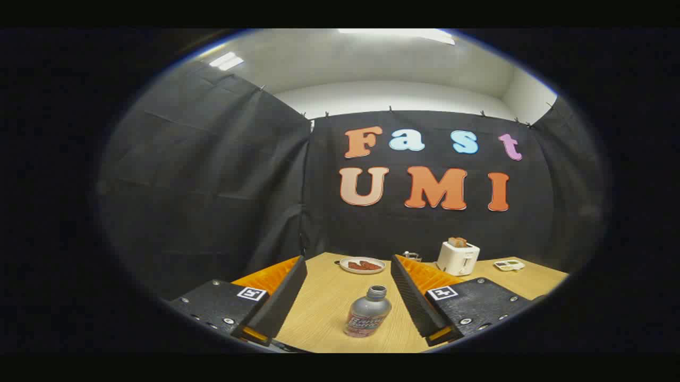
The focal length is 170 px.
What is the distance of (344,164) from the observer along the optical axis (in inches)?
47.03

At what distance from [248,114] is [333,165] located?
71.7 centimetres

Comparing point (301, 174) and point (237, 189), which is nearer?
point (237, 189)

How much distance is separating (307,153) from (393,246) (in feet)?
3.23

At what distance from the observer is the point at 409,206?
38.76 inches

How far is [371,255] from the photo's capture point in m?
1.04

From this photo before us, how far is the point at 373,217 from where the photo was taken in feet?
3.51

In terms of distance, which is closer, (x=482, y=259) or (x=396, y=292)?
(x=396, y=292)

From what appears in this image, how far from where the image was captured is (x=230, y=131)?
74.9cm

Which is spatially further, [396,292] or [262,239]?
[262,239]

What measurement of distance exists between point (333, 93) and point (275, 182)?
1.20 metres

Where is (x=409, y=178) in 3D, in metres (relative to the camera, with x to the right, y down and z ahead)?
(0.398, -0.137, 1.001)

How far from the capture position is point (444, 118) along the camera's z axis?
0.94 meters

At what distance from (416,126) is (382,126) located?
23.7 cm

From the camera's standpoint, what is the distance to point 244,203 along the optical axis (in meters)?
0.88

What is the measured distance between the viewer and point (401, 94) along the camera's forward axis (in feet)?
3.95

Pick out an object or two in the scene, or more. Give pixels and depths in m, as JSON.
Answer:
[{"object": "white plate", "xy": [363, 264], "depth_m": 0.831}, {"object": "wooden table", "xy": [319, 313], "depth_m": 0.411}, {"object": "white toaster", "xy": [458, 258], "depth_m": 0.553}, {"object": "bottle", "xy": [368, 317], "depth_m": 0.237}]

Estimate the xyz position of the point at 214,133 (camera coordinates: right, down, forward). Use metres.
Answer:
(-0.685, -0.392, 0.666)
